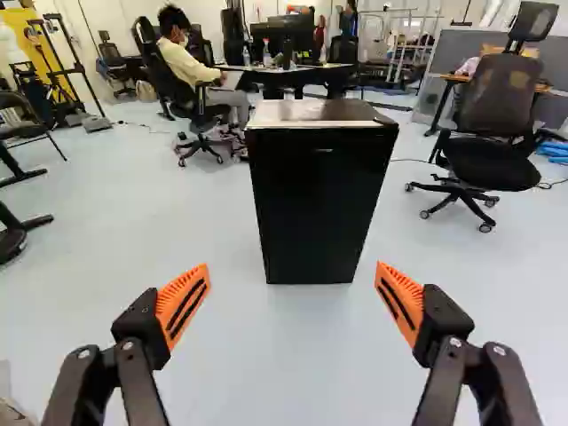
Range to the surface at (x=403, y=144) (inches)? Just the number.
105.9

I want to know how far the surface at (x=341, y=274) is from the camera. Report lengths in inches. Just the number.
43.0

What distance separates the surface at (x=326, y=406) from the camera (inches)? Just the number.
29.0

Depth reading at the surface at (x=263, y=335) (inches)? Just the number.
36.4

